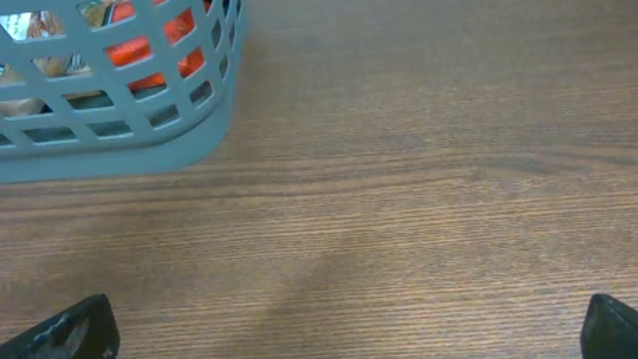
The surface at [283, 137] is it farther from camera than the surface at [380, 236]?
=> yep
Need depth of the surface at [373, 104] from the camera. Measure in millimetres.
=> about 317 mm
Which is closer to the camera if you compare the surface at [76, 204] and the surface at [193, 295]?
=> the surface at [193, 295]
